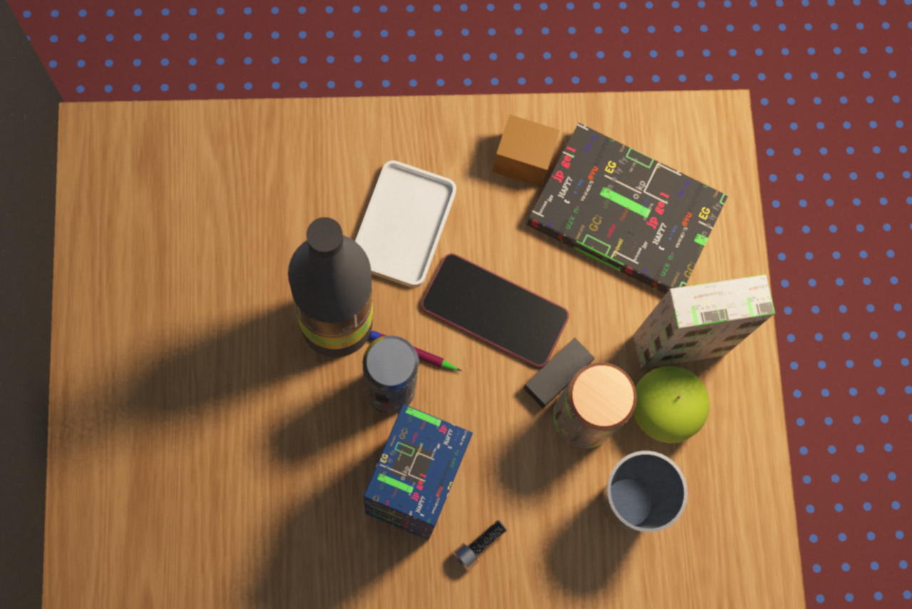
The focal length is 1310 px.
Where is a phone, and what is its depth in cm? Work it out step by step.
Location: (494, 310)
Endpoints: (432, 279), (557, 341)
Apparent span = √((557 - 432)² + (341 - 279)²) = 140 px
True span ≈ 14.7 cm
Distance from the camera = focal length · true span / apparent span = 1310 · 14.7 / 140 = 137.6 cm
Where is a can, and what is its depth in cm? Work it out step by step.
Location: (390, 374)
Endpoints: (363, 374), (417, 374)
Apparent span = 417 - 363 = 54 px
True span ≈ 5.0 cm
Distance from the camera = focal length · true span / apparent span = 1310 · 5.0 / 54 = 121.3 cm
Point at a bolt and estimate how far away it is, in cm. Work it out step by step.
Location: (478, 545)
Endpoints: (459, 562), (503, 524)
Apparent span = √((503 - 459)² + (562 - 524)²) = 58 px
True span ≈ 5.8 cm
Distance from the camera = focal length · true span / apparent span = 1310 · 5.8 / 58 = 131.0 cm
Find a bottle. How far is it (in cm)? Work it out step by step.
Location: (331, 289)
Endpoints: (291, 288), (371, 285)
Apparent span = √((371 - 291)² + (288 - 285)²) = 80 px
True span ≈ 7.2 cm
Distance from the camera = focal length · true span / apparent span = 1310 · 7.2 / 80 = 117.9 cm
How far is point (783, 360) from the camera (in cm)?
211.5
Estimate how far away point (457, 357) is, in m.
1.367
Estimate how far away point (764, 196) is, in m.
2.186
